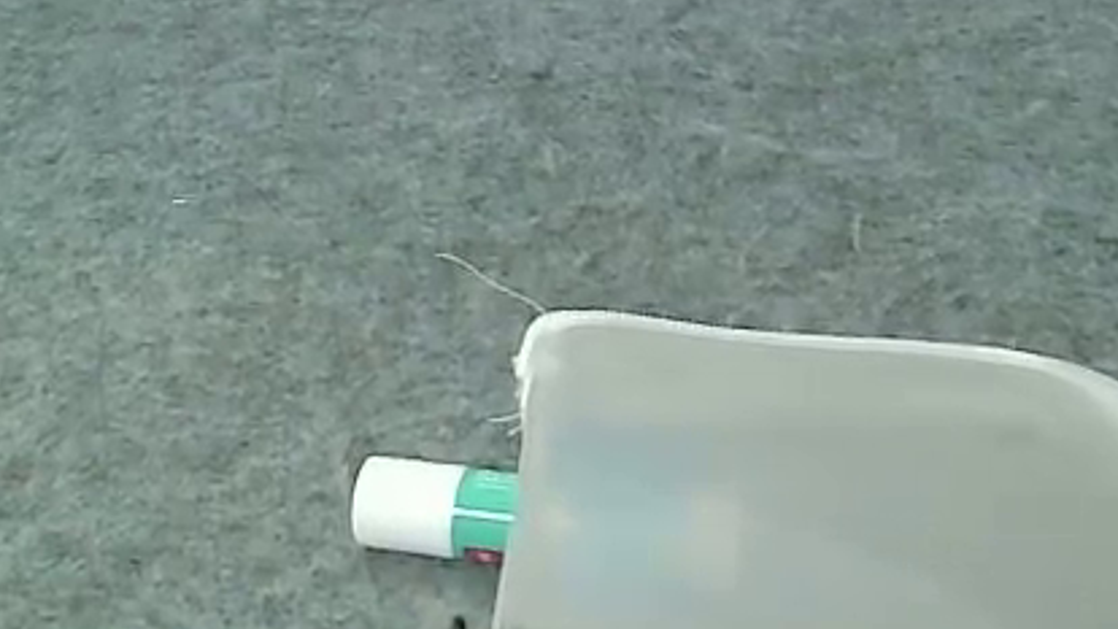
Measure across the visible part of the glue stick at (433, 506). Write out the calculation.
Actual size ≈ 1.8 cm
Edges: (427, 555), (440, 464)
Size in the image = √((440 − 427)² + (555 − 464)²) = 92 px
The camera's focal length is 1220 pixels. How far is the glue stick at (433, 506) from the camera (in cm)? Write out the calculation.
Distance from the camera = focal length × actual size ÷ size in the image = 1220 × 1.8 ÷ 92 = 23.9 cm
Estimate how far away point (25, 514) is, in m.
0.25
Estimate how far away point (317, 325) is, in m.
0.28
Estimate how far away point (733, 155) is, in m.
0.29
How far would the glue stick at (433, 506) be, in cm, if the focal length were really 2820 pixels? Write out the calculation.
Distance from the camera = focal length × actual size ÷ size in the image = 2820 × 1.8 ÷ 92 = 55.2 cm
